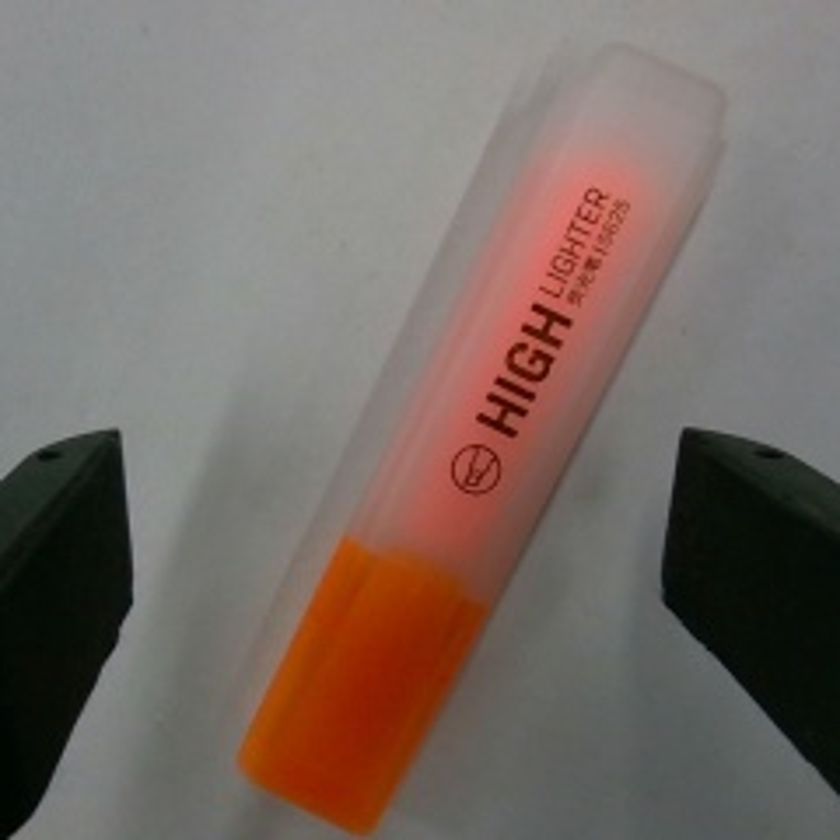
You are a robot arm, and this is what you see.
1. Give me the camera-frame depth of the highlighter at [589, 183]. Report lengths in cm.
10.5
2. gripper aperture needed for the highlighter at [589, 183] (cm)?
2.5
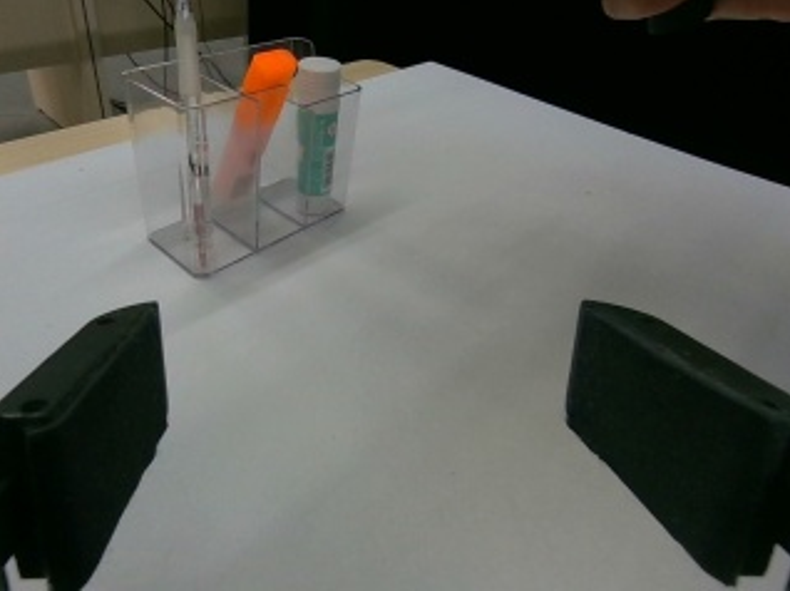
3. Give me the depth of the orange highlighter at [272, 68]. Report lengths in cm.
27.8
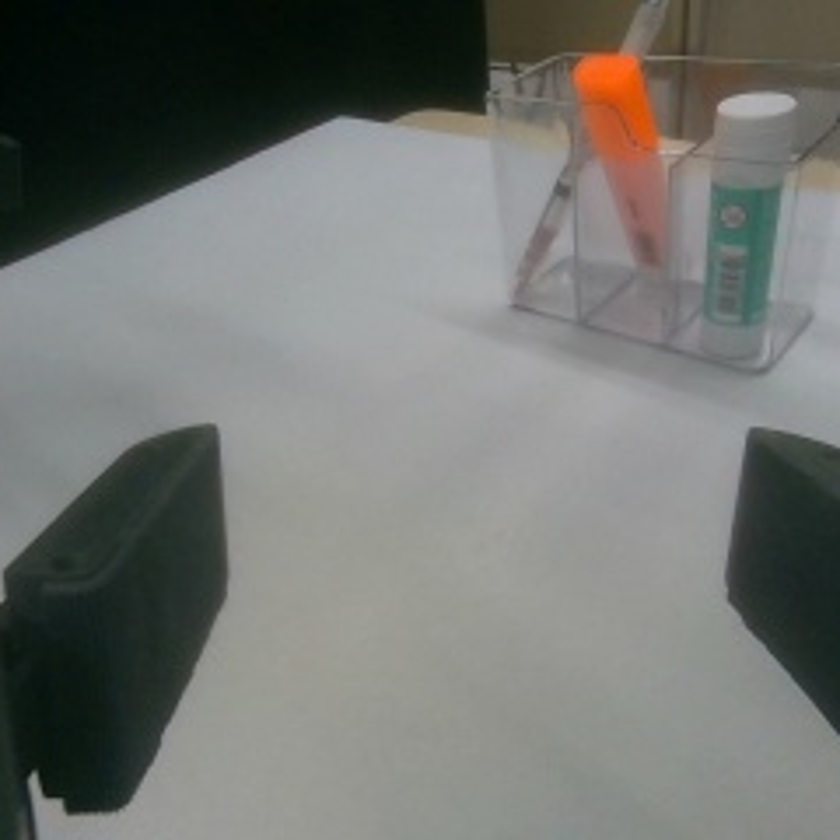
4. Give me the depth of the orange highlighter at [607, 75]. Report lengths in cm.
27.8
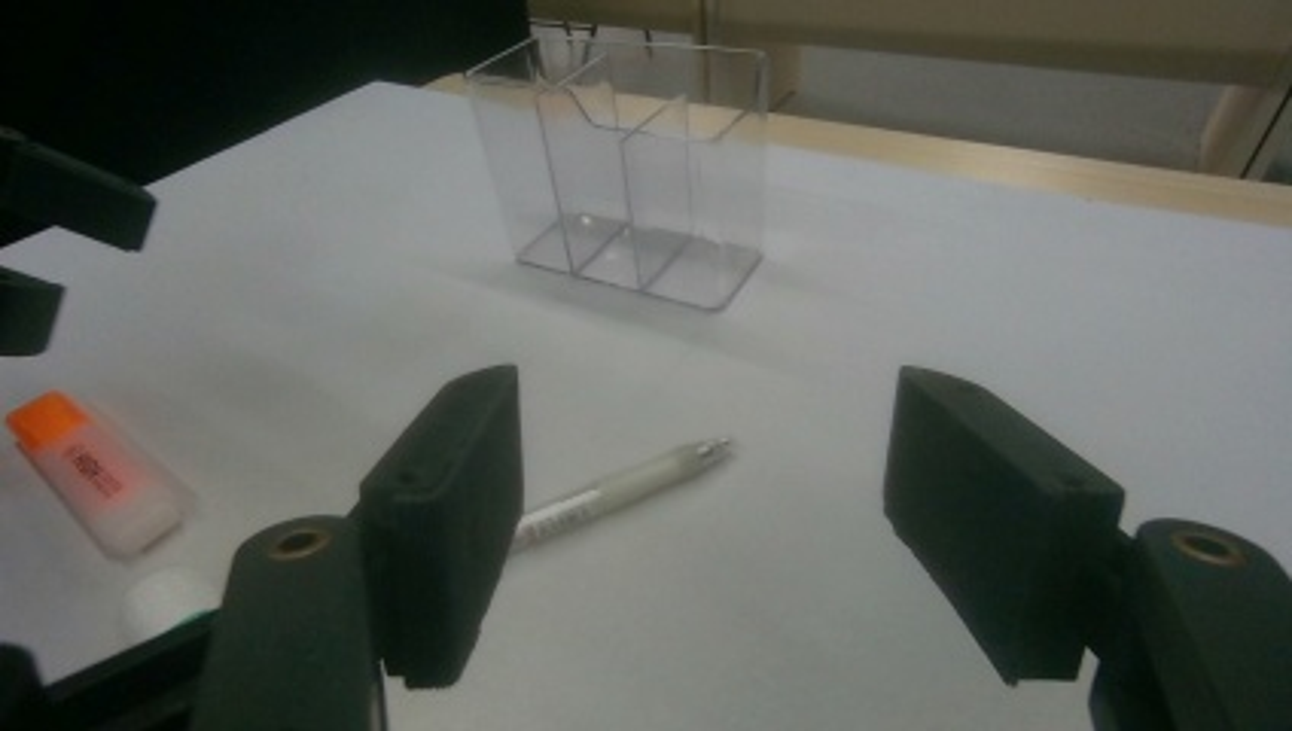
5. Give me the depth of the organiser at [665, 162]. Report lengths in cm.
27.4
